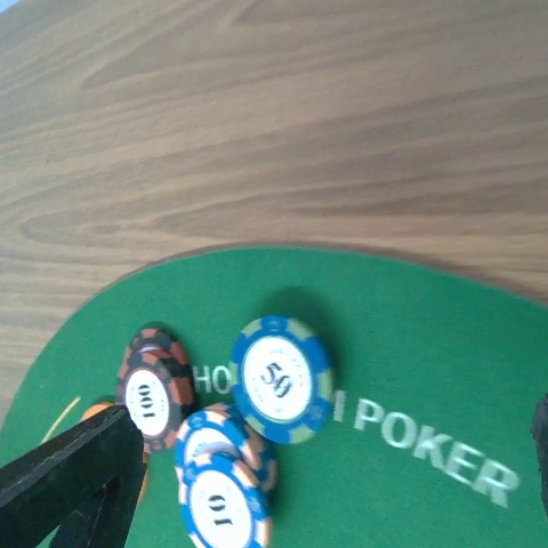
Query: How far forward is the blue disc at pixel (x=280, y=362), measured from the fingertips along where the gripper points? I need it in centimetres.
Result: About 4.2 centimetres.
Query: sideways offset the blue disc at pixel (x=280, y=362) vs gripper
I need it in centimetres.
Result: Left: 1.8 centimetres.
